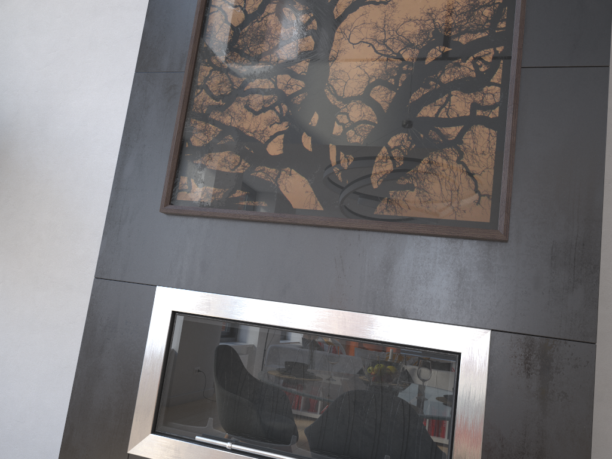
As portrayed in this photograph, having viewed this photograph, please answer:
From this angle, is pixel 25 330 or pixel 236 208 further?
pixel 25 330

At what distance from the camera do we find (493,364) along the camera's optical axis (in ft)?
4.47

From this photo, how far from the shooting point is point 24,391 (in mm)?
2140

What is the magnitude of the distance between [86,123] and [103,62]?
0.29m

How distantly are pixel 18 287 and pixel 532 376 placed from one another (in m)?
2.01

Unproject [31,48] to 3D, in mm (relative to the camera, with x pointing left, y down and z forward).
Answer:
(1290, -849, 2490)

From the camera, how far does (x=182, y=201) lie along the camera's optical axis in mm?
1704

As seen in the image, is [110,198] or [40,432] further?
[40,432]

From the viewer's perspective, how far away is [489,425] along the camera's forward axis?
4.39 ft

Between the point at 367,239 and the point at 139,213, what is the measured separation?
0.77 m

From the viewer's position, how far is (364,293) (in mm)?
1494

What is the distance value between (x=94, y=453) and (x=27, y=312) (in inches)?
32.9

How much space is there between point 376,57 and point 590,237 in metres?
0.79

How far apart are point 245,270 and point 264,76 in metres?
0.62

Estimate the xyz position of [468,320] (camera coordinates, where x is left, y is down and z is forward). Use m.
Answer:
(-0.43, 0.24, 1.40)

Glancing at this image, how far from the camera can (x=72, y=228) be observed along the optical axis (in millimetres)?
2226

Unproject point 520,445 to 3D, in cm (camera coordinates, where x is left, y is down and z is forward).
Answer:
(-53, 53, 131)

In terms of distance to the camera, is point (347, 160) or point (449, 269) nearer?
point (449, 269)

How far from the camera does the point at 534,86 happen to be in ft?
4.81

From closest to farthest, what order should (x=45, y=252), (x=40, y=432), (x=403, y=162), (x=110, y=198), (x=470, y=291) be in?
(x=470, y=291) < (x=403, y=162) < (x=110, y=198) < (x=40, y=432) < (x=45, y=252)

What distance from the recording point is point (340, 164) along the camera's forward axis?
1.57 m

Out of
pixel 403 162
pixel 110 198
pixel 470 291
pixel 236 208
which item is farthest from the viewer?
pixel 110 198

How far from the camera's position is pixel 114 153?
2235mm
